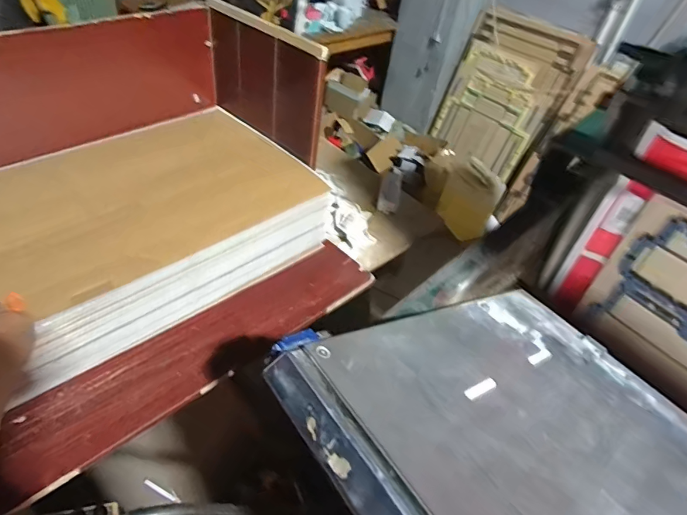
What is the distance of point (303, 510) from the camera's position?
129.2cm

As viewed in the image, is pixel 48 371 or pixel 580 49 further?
pixel 580 49

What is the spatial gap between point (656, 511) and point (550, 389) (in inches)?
7.61

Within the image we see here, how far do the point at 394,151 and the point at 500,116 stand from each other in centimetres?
58.6

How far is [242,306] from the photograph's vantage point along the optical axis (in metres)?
0.868

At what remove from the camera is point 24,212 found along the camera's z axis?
2.297ft

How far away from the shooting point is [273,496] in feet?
4.278

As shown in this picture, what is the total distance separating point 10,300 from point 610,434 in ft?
3.103

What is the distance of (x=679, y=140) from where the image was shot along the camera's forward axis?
729 millimetres

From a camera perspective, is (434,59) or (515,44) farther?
(434,59)

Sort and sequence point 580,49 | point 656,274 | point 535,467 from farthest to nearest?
point 580,49
point 656,274
point 535,467

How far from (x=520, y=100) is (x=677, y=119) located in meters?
1.791

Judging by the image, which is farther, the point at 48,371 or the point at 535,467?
the point at 48,371

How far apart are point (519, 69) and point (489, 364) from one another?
2061 mm

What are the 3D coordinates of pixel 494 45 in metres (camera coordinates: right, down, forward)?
(0.782, -1.114, 2.347)

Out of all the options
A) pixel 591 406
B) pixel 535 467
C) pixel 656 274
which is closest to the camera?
pixel 535 467

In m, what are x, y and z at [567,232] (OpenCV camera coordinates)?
(0.474, -0.055, 0.970)

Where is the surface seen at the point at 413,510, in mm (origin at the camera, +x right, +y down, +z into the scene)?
(69, 255, 443)

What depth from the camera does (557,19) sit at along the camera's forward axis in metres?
2.181

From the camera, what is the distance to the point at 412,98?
2716mm

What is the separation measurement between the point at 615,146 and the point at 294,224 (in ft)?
1.963

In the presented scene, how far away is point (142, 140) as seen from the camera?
85.6 cm

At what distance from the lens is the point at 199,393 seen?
2.380 ft
